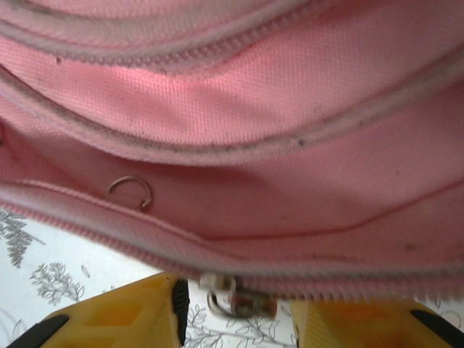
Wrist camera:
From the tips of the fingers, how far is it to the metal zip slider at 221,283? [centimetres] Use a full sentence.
The gap between the jaw tips and the metal zip slider at 221,283 is about 1.3 centimetres.

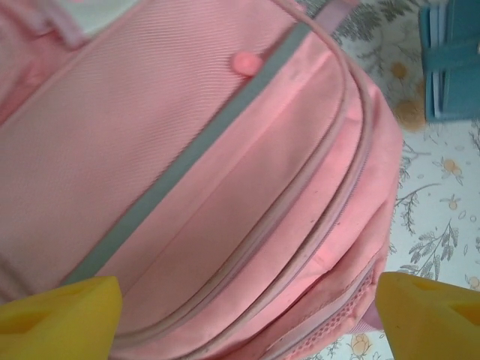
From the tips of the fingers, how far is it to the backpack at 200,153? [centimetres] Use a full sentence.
The gap between the jaw tips and the backpack at 200,153 is about 9.0 centimetres.

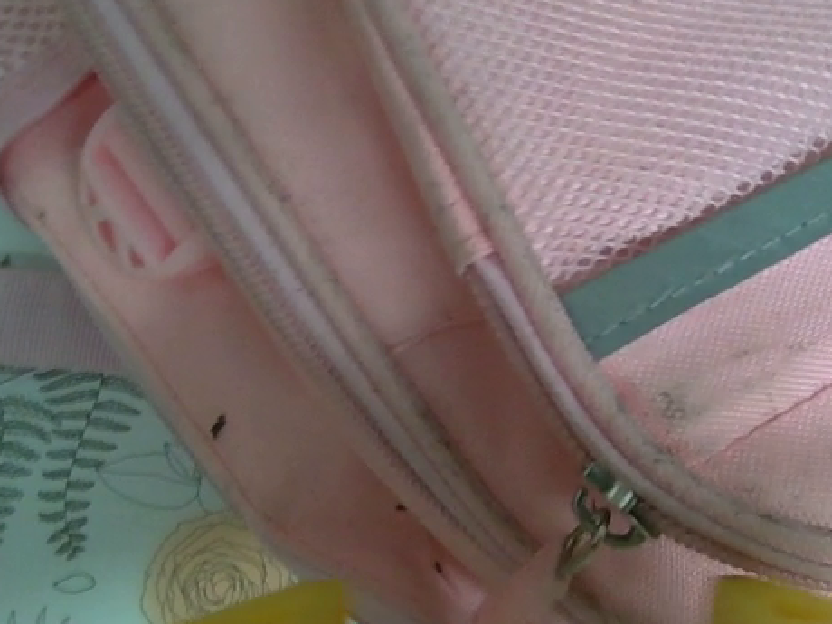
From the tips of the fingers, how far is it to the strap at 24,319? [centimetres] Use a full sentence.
The gap between the jaw tips and the strap at 24,319 is about 16.5 centimetres.

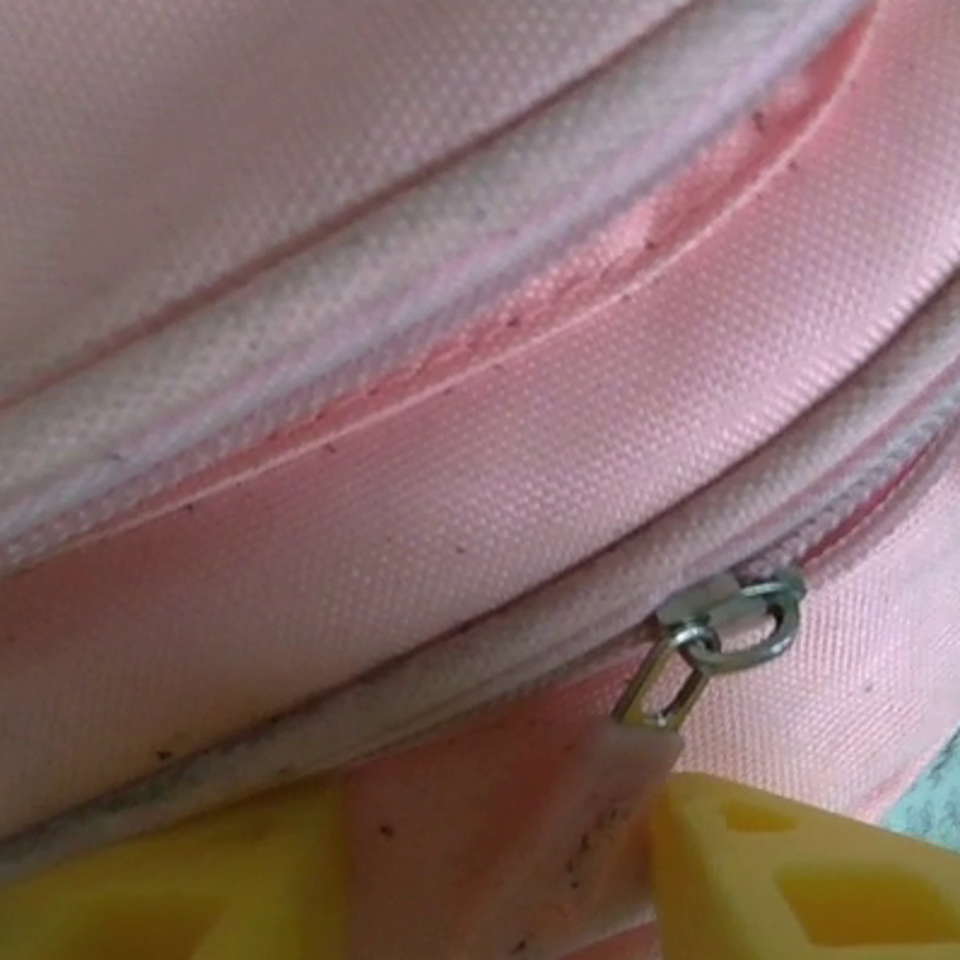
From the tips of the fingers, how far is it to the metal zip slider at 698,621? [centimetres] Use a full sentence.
The gap between the jaw tips and the metal zip slider at 698,621 is about 3.3 centimetres.

